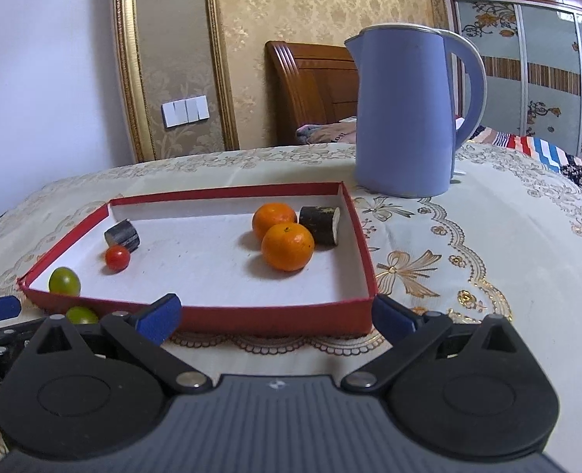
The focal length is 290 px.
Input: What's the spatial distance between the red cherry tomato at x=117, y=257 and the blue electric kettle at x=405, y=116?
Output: 36.3 centimeters.
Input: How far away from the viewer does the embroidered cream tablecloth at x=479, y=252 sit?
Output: 23.7 centimeters.
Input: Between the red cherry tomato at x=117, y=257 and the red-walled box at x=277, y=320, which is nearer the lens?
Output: The red-walled box.
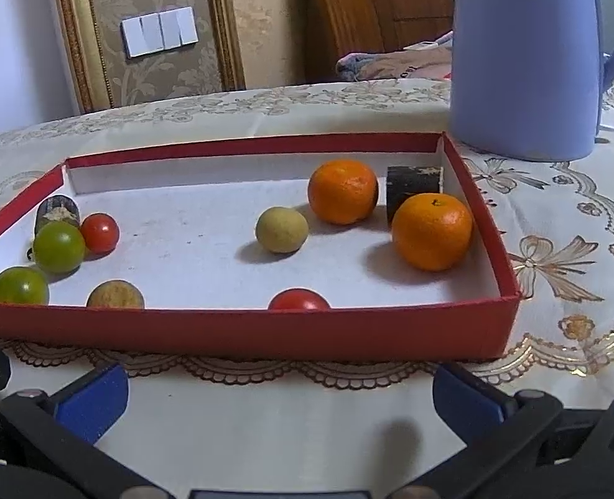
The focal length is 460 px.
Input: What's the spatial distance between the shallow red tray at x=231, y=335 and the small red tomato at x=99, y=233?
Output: 14.3 centimeters.
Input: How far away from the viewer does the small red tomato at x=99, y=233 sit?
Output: 27.2 centimeters.
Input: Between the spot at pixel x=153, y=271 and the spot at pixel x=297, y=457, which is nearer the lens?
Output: The spot at pixel x=297, y=457.
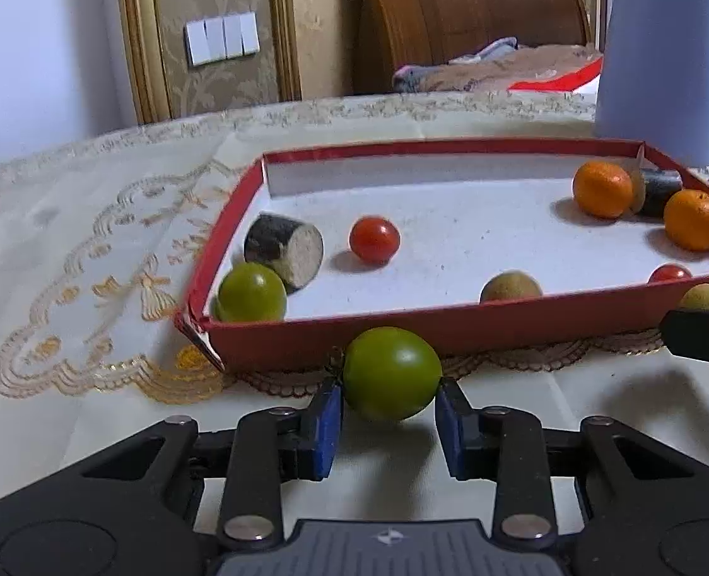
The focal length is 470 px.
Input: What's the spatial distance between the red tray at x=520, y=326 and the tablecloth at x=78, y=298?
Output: 25.0 centimeters.
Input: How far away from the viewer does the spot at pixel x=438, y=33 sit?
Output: 123.4 centimeters.
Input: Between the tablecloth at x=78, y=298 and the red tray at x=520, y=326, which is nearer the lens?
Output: The red tray.
